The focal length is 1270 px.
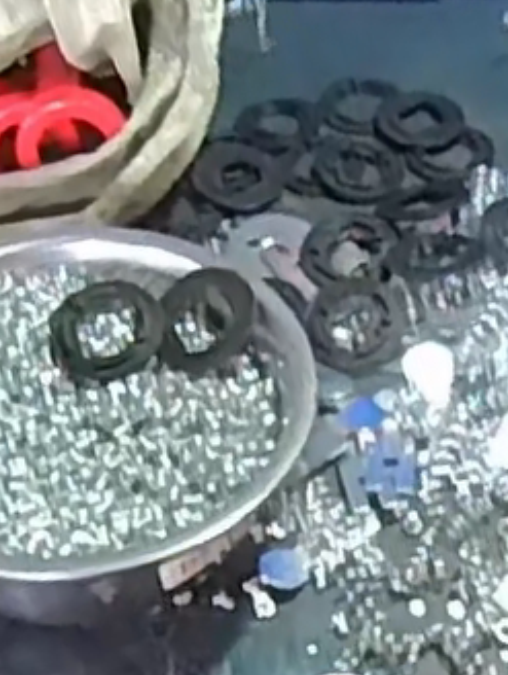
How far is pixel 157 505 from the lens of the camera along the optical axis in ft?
1.606

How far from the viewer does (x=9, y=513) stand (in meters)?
0.494

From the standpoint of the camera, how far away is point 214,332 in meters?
0.546

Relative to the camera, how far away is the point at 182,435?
511 mm

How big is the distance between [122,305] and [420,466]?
148 millimetres

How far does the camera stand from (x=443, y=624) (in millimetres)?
503

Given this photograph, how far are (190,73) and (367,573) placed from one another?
0.810 ft

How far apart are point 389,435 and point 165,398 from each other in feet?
0.353

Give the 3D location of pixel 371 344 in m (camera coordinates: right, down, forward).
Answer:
(0.055, 0.004, 0.602)

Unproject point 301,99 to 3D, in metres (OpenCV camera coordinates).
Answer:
(0.027, -0.137, 0.739)

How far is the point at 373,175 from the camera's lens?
0.682 m

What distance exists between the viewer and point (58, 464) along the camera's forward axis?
520 mm

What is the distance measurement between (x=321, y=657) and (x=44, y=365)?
17.0cm

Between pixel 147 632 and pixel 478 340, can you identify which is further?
pixel 478 340

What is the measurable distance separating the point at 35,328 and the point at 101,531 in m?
0.115

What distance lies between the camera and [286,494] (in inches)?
21.37

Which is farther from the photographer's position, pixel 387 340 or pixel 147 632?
pixel 387 340

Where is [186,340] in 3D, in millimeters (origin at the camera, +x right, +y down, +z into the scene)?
(-29, 2, 539)

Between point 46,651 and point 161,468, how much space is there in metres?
0.089

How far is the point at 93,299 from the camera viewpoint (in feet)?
1.820

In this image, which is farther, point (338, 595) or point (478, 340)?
point (478, 340)
